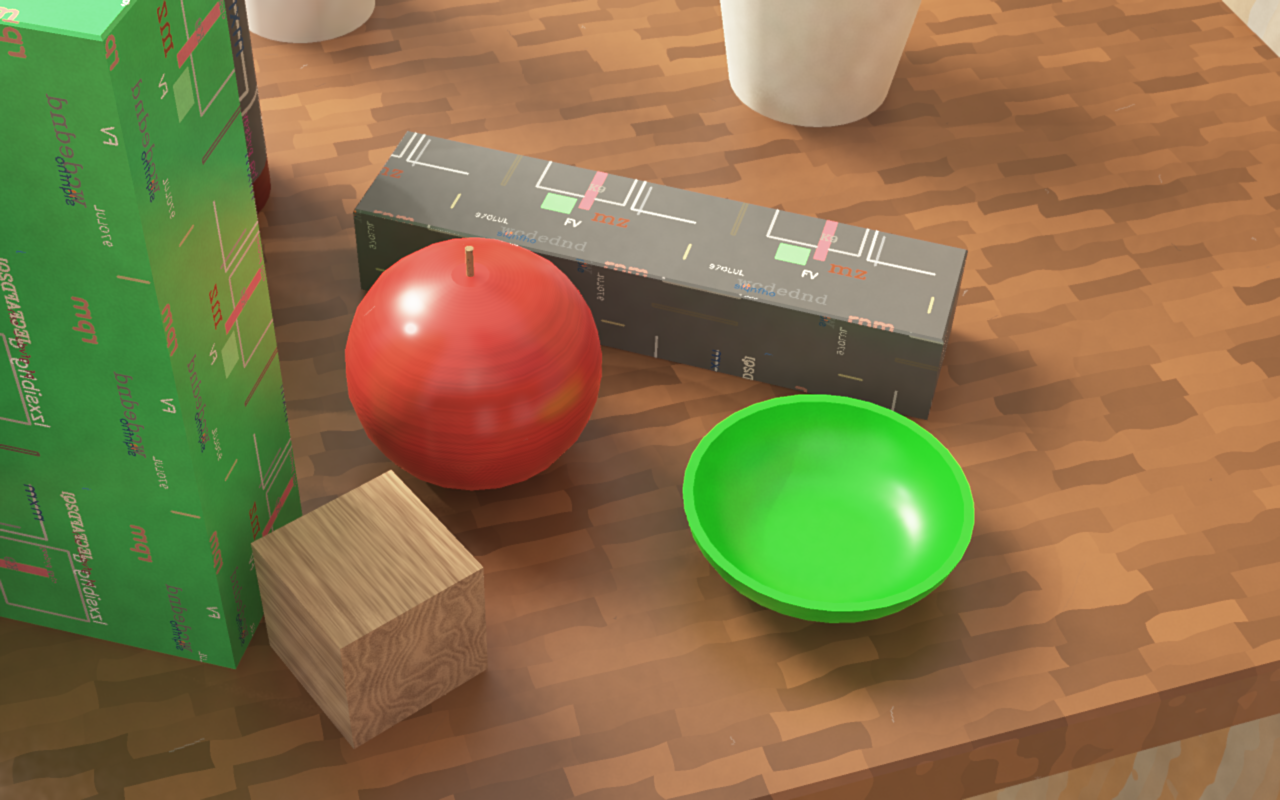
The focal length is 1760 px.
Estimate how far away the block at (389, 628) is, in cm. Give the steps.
True span: about 6.5 cm
Edge pixels: (317, 508), (433, 700)
Apparent span = sqrt((433 - 317)^2 + (700 - 508)^2) = 224 px
Depth = focal length * true span / apparent span = 1760 * 6.5 / 224 = 51.1 cm
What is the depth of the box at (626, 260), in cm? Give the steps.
True span: about 20.7 cm
Edge pixels: (361, 199), (949, 335)
Apparent span = sqrt((949 - 361)^2 + (335 - 199)^2) = 604 px
Depth = focal length * true span / apparent span = 1760 * 20.7 / 604 = 60.3 cm
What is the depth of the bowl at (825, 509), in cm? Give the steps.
True span: about 8.8 cm
Edge pixels: (685, 509), (973, 509)
Apparent span = 973 - 685 = 288 px
Depth = focal length * true span / apparent span = 1760 * 8.8 / 288 = 53.8 cm
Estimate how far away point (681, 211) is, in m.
0.615
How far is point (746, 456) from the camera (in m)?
0.566
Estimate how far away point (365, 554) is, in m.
0.488
